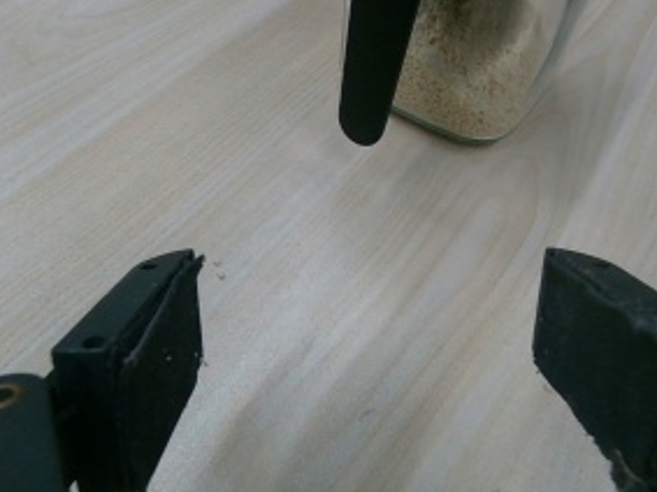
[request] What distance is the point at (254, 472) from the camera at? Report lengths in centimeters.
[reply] 12.0 centimeters
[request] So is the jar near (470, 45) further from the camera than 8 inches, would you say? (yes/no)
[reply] no
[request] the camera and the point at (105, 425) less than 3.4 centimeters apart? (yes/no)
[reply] no
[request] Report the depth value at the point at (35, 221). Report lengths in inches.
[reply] 6.2 inches
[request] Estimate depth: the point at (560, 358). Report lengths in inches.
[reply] 3.5 inches
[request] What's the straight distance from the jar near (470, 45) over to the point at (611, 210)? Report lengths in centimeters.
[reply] 7.4 centimeters
